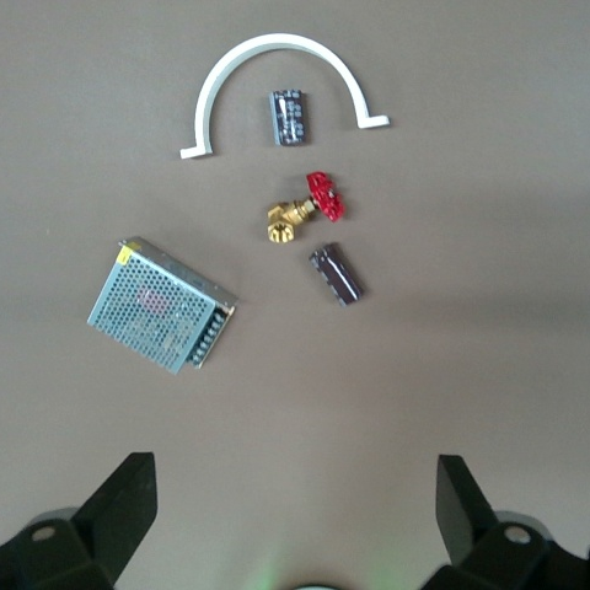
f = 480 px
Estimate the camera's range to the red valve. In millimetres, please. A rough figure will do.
438
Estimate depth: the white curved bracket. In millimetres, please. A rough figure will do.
425
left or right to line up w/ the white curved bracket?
left
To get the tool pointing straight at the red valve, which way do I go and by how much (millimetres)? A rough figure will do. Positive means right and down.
(12, -127)
